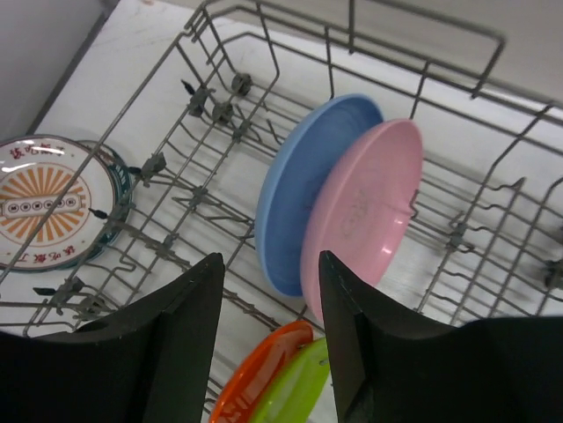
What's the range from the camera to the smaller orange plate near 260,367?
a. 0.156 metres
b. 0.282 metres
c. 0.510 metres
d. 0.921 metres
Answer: b. 0.282 metres
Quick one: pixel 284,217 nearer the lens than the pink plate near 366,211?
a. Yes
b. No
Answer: a. Yes
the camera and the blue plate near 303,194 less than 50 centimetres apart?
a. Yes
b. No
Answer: a. Yes
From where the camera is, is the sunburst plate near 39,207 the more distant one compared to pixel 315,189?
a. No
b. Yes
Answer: b. Yes
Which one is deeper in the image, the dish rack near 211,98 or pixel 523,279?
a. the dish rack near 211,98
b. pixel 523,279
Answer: a. the dish rack near 211,98
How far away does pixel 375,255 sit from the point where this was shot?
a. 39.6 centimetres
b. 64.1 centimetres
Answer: a. 39.6 centimetres
